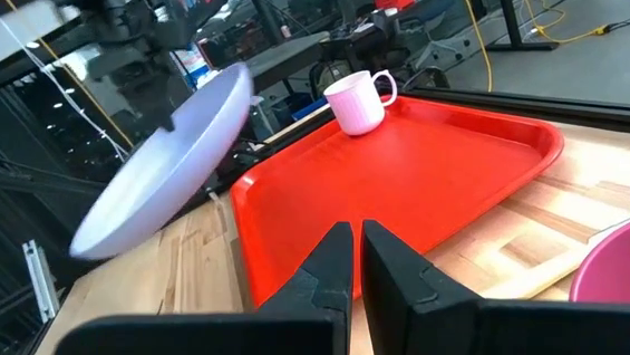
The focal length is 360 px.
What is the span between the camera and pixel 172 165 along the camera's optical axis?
0.461 m

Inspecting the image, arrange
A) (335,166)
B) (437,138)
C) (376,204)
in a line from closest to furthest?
(376,204) < (437,138) < (335,166)

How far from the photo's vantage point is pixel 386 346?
0.241 ft

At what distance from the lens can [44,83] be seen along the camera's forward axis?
11.529ft

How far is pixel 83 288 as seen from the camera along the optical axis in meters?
0.668

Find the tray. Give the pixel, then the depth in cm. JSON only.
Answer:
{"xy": [403, 183], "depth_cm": 45.4}

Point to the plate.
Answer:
[167,163]

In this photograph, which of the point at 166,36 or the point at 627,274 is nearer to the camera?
the point at 627,274

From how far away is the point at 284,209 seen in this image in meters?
0.542

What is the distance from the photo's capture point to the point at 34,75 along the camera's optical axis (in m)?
3.475

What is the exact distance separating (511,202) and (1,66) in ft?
15.440

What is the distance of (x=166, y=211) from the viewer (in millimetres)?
294

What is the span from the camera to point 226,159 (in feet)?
2.552

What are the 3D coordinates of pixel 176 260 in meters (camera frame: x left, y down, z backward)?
(0.221, 0.133, -0.582)

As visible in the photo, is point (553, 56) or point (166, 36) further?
point (553, 56)

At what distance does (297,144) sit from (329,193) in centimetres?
22.0

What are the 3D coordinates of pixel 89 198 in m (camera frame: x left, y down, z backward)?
(0.452, 0.041, -0.727)

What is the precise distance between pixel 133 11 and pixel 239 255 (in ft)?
1.118

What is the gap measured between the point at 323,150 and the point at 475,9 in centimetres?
435.1
